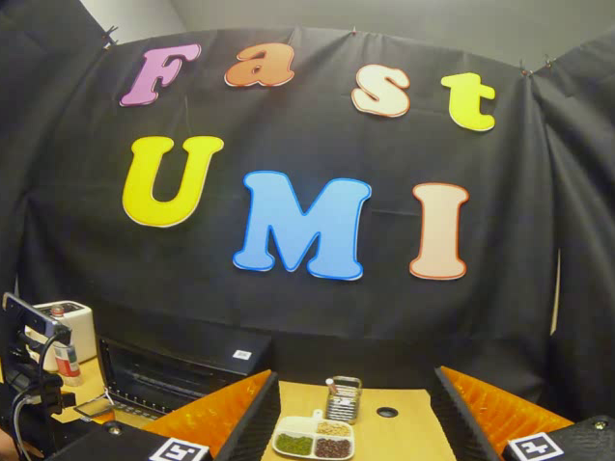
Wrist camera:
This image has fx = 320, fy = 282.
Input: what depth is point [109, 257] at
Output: about 88.4cm
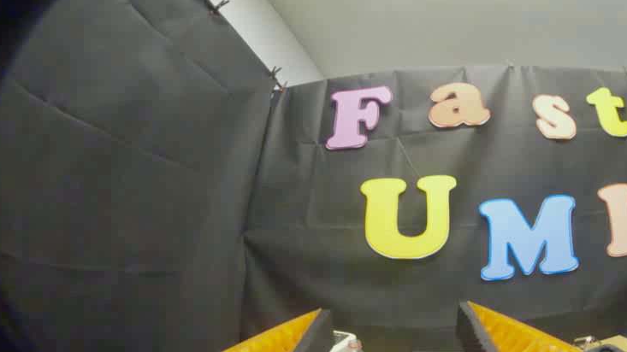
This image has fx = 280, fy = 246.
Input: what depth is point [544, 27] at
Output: about 157.8cm
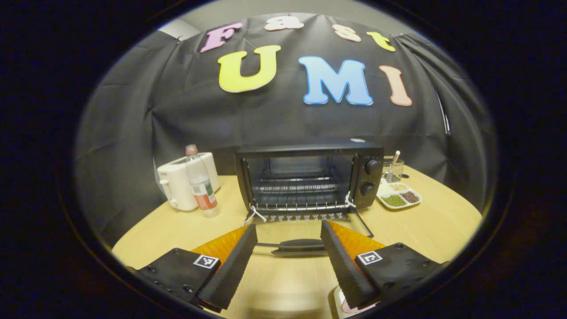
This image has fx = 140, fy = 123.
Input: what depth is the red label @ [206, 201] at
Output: about 35.3cm
